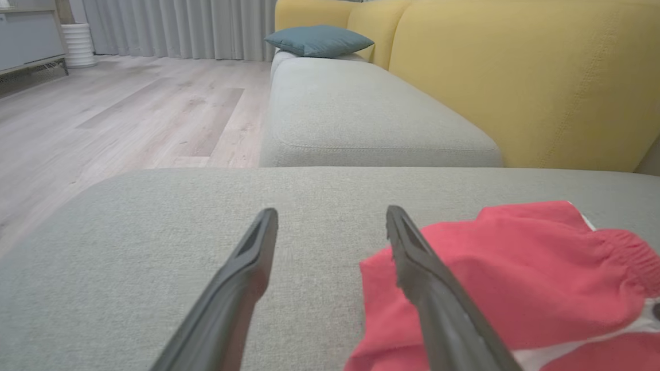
distance camera to the point at (128, 69) = 2.54 metres.
nearest pick (the point at (140, 83), the point at (74, 7)) = The point at (140, 83).
range to the point at (241, 192) = 0.34 metres.
the point at (520, 102) distance from lens = 0.65 metres.
deeper object, the point at (327, 67) vs the point at (309, 180) = The point at (327, 67).
the point at (241, 192) ↔ the point at (520, 102) distance = 0.67 metres.
